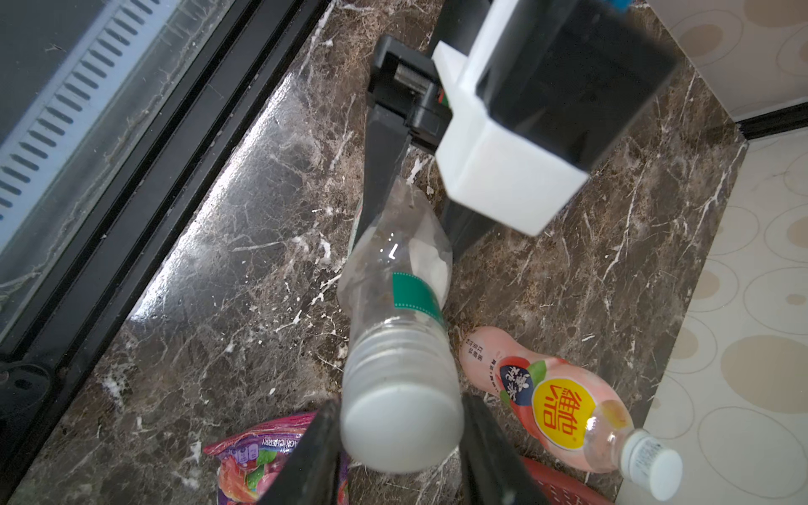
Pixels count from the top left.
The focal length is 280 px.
Question: What's the horizontal offset of the wide white cap at <401, 431> from the tool tip in this view (centimeters)? Format: JSON Count right as positive.
Answer: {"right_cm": -0.1}

